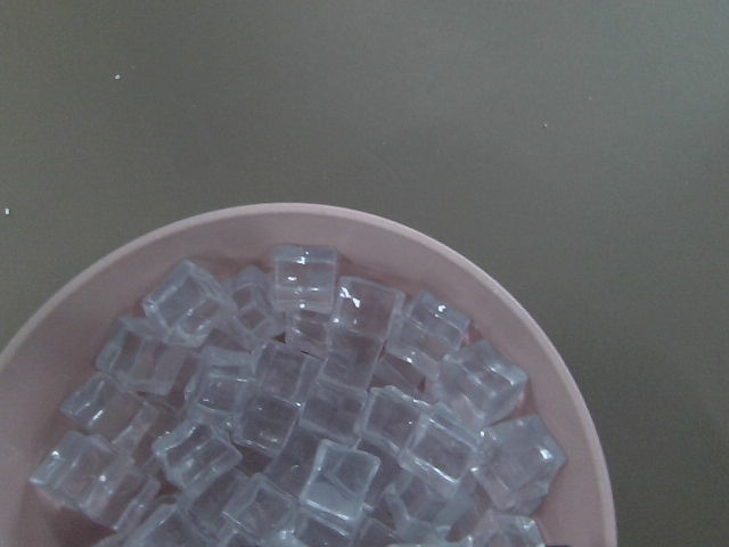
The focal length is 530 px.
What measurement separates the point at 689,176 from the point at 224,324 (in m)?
0.261

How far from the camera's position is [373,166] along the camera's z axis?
0.289m

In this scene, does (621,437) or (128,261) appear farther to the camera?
(621,437)

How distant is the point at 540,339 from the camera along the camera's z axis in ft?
0.573

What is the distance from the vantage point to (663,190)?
29.1cm

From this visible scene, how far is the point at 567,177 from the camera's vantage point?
0.291m

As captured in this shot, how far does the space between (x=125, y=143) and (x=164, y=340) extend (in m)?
0.144

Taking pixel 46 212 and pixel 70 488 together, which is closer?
pixel 70 488

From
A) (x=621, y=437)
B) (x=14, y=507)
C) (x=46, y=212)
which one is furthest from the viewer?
(x=46, y=212)

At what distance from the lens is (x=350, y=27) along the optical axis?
1.021 feet

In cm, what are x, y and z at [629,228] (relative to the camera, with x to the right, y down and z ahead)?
(14.2, -2.6, 28.5)

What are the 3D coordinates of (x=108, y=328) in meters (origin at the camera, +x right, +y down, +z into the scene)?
(-0.095, 0.019, 0.196)

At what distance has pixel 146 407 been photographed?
0.200m

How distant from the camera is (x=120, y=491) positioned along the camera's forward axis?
193 mm

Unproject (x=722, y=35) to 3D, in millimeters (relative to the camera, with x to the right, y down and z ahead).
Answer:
(216, -145, 317)

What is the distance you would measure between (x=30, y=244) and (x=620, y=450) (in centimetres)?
31.4

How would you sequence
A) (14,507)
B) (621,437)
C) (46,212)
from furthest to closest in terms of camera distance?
(46,212) → (621,437) → (14,507)

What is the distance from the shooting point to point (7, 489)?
0.588 feet

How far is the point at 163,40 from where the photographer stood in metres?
0.306

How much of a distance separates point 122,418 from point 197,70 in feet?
0.657

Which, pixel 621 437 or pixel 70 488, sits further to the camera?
pixel 621 437

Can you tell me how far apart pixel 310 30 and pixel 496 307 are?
0.216 m

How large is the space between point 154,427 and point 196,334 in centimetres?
3.9
